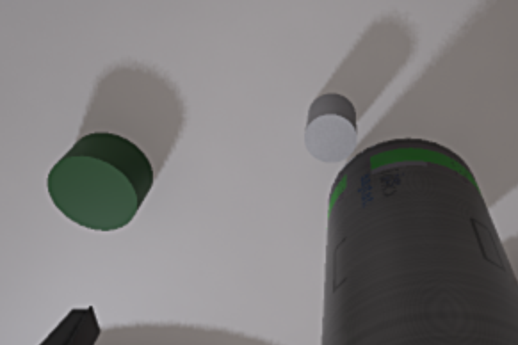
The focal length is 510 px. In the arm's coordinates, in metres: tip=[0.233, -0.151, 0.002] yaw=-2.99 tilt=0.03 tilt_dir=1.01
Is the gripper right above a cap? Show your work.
Cap: pixel (330, 128)
Where the gripper would land: (331, 161)
Offset right in the picture ≈ 0.000 m
Offset up in the picture ≈ 0.020 m
Picture right, in the arm's axes = (cos(yaw), sin(yaw)) = (cos(-2.99), sin(-2.99)) = (-0.989, -0.151)
Picture up, in the arm's axes = (-sin(yaw), cos(yaw)) = (0.151, -0.989)
Move = offset right × picture right + offset up × picture up = 0.000 × (-0.989, -0.151) + 0.020 × (0.151, -0.989) = (0.003, -0.020) m
Goal = tip + move = (0.233, -0.151) + (0.003, -0.020) = (0.236, -0.171) m
Distance to move = √(0.003² + (-0.020)²) = 0.02022 m
Lined up (within 0.02 m)? 0.02022 ≥ 0.02, so no
